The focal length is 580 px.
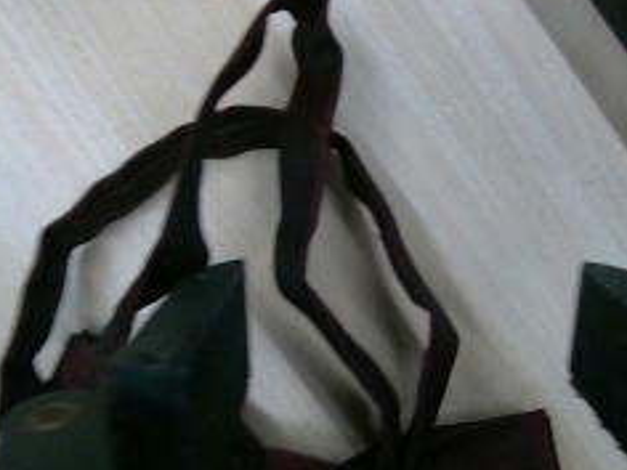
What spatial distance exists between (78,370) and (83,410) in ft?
0.188

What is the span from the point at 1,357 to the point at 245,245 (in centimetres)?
6.1

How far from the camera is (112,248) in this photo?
13.9 centimetres

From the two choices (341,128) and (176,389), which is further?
(341,128)

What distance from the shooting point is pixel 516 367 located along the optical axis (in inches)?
5.23

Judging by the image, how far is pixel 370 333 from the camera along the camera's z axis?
135 millimetres

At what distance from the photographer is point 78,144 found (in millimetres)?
140

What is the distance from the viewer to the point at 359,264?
13.6cm

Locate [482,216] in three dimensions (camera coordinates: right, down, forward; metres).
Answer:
(0.040, -0.004, 0.135)

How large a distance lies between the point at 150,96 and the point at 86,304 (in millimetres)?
51

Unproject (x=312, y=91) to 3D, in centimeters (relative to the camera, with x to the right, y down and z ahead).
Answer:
(0.0, -3.0, 12.4)

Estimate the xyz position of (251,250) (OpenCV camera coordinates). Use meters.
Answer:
(-0.014, 0.004, 0.137)

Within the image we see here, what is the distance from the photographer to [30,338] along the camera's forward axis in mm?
134

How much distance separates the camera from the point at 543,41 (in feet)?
0.448

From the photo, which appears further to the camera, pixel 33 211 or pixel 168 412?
pixel 33 211

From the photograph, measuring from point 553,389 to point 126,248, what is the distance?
0.349 ft

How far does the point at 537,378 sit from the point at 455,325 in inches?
0.93

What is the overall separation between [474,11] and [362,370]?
0.292ft

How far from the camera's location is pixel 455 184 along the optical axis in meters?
0.136

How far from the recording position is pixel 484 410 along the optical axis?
13.3 cm

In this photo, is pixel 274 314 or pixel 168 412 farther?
pixel 274 314
